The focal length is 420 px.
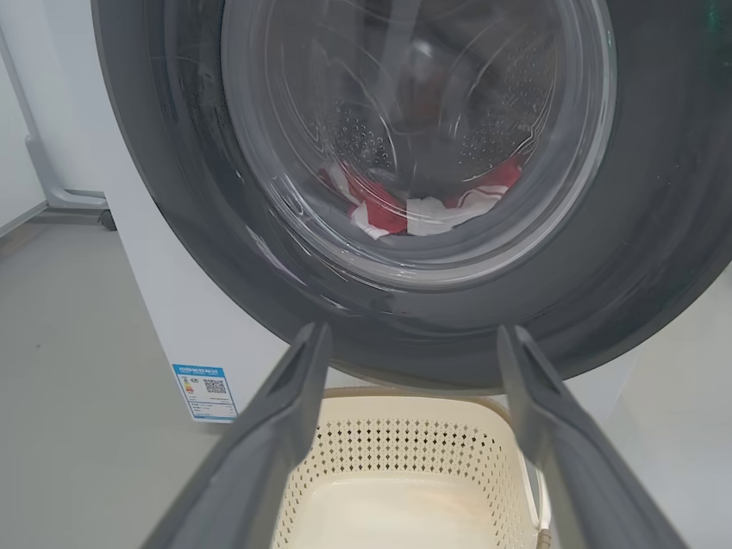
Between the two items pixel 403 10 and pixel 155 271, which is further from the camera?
pixel 155 271

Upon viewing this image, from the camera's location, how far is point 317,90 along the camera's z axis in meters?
0.413

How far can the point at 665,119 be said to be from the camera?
29.0 cm

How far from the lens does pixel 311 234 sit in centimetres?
41.4

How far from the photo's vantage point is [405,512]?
0.499 m

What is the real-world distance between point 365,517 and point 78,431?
437 mm

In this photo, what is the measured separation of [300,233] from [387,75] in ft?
0.555

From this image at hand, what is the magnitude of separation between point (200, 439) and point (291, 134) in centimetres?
44.7

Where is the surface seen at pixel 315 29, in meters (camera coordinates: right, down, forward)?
(-0.043, -0.211, 0.378)

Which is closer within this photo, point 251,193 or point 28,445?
point 251,193

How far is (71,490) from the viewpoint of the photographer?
1.814ft

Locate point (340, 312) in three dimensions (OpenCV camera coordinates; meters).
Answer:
(-0.024, 0.038, 0.416)

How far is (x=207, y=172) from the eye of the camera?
0.387 meters

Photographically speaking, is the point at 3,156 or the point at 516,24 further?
the point at 3,156

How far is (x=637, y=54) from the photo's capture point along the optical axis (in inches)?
11.25

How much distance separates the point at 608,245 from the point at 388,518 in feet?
1.321

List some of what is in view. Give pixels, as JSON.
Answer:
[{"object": "door", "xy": [689, 180]}]

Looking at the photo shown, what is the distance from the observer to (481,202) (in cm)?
43.1
